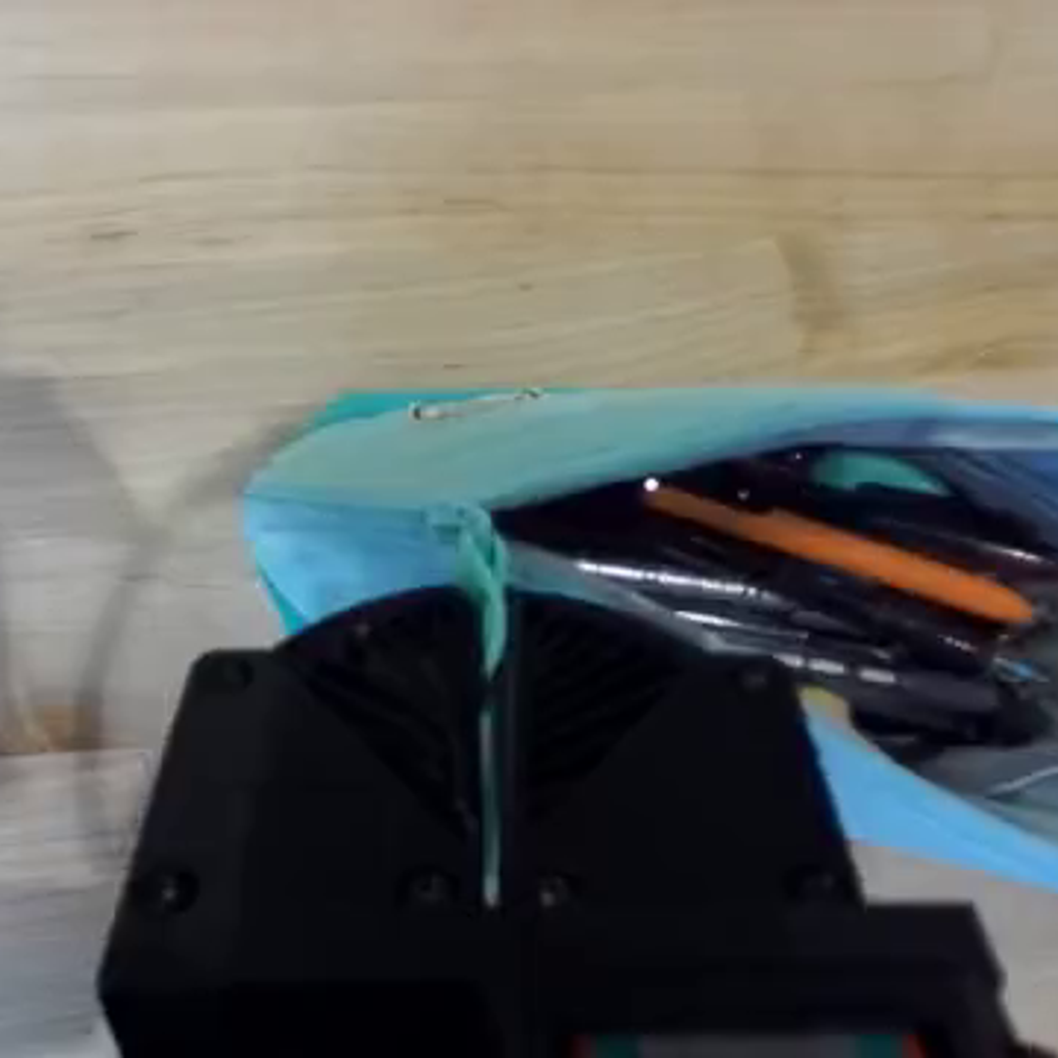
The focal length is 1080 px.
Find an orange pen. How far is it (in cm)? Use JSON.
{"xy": [839, 553], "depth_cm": 26.7}
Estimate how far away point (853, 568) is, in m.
0.268
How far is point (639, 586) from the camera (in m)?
0.265
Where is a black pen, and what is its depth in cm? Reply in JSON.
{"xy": [762, 601], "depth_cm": 26.9}
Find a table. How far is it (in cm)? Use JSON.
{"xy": [407, 204], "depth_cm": 31.6}
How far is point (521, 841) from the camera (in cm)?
11.9
